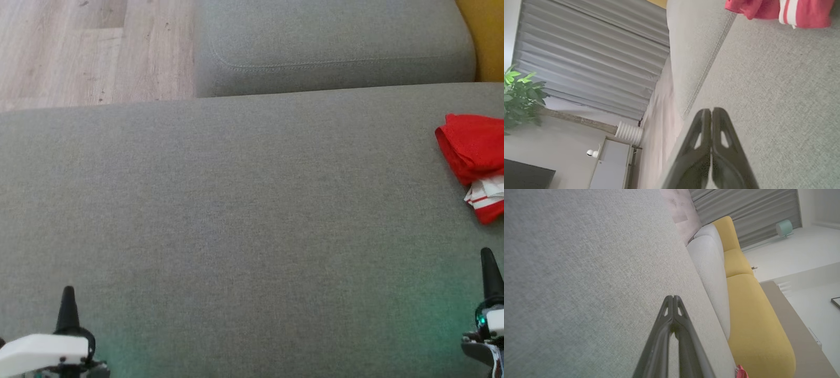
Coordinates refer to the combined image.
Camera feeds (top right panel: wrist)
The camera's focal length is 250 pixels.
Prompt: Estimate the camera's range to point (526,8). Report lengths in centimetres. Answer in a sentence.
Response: The distance between the lens and point (526,8) is 363.7 cm.

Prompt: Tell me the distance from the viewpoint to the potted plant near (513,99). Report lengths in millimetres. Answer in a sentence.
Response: From the viewpoint of this photo, the potted plant near (513,99) is 3216 mm away.

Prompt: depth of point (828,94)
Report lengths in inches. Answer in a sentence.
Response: Measured from the camera, point (828,94) is 6.2 in away.

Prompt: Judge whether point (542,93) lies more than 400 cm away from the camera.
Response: No

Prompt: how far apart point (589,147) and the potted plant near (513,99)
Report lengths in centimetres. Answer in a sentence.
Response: The distance separating point (589,147) and the potted plant near (513,99) is roughly 103.8 cm.

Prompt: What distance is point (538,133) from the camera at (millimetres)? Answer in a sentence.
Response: From the viewpoint of this photo, point (538,133) is 3321 mm away.

